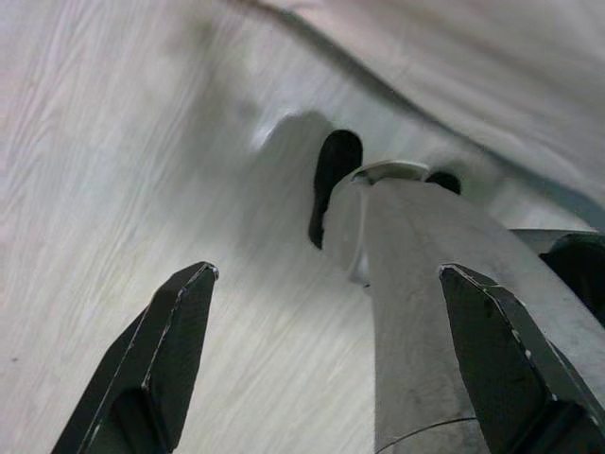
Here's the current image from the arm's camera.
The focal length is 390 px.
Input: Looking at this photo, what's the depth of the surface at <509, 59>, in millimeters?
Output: 235
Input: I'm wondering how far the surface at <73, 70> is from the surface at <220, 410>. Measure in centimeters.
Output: 57.7
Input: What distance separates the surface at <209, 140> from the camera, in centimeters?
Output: 55.1
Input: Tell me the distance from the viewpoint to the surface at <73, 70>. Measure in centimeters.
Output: 52.2
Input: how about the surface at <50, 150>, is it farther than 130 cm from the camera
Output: No
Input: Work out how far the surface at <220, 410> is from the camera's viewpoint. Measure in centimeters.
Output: 66.4
